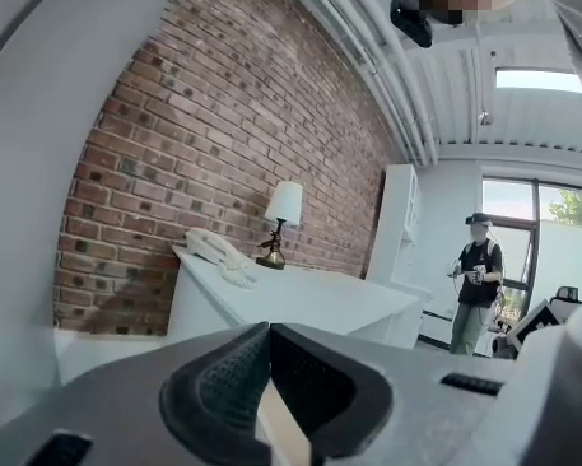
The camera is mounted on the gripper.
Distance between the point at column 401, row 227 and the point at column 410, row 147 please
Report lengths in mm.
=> 1392 millimeters.
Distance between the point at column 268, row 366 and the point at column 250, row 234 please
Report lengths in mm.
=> 783 millimeters.
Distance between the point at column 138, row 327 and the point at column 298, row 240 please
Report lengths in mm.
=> 890 millimeters.
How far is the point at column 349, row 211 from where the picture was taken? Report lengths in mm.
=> 1496 millimeters.
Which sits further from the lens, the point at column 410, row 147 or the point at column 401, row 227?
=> The point at column 410, row 147.
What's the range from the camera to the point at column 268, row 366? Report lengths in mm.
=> 99 millimeters.
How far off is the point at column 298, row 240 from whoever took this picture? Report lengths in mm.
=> 1108 millimeters.
